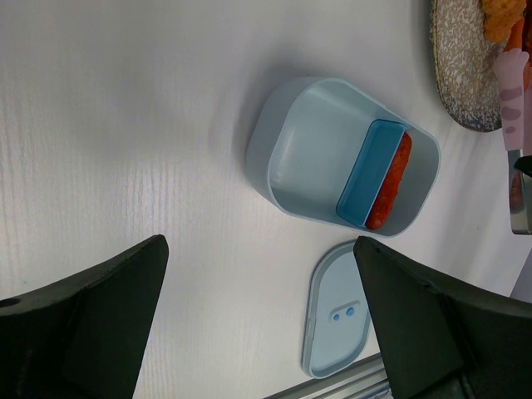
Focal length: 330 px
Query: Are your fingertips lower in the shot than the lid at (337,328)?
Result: No.
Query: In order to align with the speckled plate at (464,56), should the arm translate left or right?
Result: Right for the speckled plate at (464,56).
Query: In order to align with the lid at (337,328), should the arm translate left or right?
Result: Right for the lid at (337,328).
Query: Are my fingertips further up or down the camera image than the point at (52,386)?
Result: The fingertips are further up in the camera image.
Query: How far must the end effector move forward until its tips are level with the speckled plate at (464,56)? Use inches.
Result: That'd be 9.5 inches.
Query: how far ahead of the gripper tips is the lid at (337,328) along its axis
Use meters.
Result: Looks like 0.054 meters.
